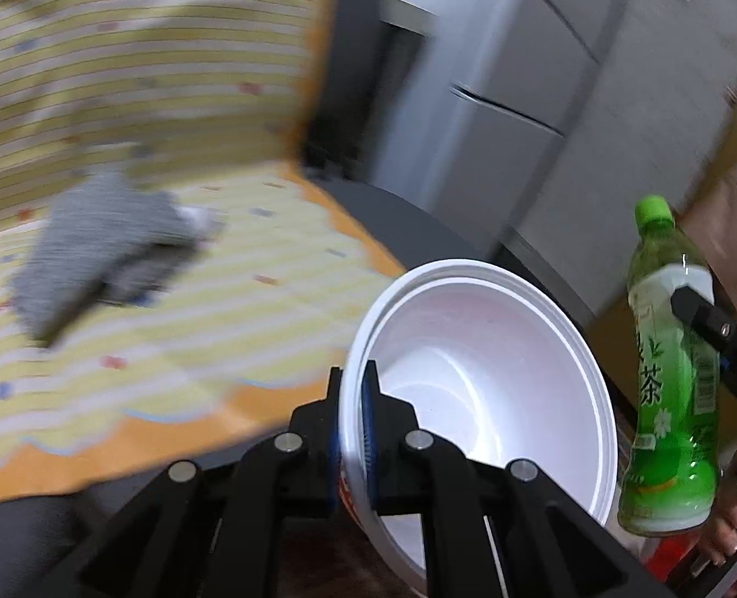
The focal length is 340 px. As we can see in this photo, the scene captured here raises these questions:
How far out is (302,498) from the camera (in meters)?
0.06

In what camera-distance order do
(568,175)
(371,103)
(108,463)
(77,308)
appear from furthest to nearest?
(568,175)
(371,103)
(77,308)
(108,463)

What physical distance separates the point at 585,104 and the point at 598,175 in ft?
0.77

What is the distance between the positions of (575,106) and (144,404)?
112.1cm

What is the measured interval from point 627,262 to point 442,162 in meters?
0.72

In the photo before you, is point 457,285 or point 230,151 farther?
point 230,151

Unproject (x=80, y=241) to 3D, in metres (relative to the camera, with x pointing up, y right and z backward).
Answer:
(0.040, -0.198, -0.167)

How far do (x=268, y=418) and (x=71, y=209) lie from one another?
8.91 inches

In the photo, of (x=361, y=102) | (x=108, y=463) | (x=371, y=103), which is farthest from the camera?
(x=371, y=103)

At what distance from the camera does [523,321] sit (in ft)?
0.56

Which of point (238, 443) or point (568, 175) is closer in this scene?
point (238, 443)

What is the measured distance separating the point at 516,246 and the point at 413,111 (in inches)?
27.99

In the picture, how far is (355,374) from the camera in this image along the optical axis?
10.6cm

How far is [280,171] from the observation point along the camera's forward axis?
0.43 meters

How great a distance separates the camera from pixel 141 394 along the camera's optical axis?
0.16 metres

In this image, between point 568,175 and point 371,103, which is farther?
point 568,175

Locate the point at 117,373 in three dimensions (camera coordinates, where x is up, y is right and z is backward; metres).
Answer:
(-0.047, -0.154, -0.163)

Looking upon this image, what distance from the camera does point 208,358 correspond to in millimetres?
200

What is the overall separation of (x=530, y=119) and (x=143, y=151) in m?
0.78

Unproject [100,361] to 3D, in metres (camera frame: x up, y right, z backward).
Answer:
(-0.041, -0.170, -0.163)

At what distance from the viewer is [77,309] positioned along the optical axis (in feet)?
0.59

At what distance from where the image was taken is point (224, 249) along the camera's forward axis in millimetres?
287

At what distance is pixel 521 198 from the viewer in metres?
0.93
